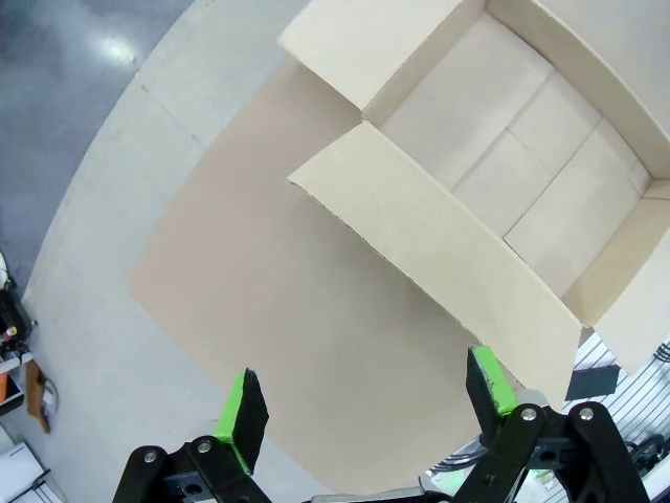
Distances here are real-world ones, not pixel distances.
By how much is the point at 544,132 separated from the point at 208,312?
21.99 inches

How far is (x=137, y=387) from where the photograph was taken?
1.735 metres

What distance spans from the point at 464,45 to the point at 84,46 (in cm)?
208.4

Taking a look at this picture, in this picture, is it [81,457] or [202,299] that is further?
[81,457]

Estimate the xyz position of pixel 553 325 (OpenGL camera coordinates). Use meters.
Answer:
(0.231, -0.072, -0.347)

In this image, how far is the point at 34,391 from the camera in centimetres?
194.9

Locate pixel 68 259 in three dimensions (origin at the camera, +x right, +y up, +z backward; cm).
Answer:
(-144.3, -1.5, -172.5)

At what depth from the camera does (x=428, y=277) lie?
0.995 ft

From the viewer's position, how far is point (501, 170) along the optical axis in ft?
1.490

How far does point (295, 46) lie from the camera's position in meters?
0.357

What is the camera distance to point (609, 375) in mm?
576

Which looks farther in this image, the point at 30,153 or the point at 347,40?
the point at 30,153

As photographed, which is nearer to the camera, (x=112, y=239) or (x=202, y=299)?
(x=202, y=299)

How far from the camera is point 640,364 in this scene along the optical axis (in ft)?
1.171

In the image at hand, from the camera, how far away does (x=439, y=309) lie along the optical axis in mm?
498

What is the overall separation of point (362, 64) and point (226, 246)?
12.74 inches

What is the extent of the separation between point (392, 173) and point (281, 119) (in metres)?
0.225

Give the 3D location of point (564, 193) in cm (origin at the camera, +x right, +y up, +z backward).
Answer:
(31.2, 8.5, -44.0)

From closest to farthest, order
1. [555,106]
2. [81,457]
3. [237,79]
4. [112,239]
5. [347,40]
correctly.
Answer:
1. [347,40]
2. [555,106]
3. [237,79]
4. [112,239]
5. [81,457]

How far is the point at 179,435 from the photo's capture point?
1.724 m

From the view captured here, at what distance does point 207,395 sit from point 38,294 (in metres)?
1.317

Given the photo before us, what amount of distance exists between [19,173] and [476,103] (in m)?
2.537

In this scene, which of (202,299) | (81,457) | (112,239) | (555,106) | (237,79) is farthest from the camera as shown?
(81,457)
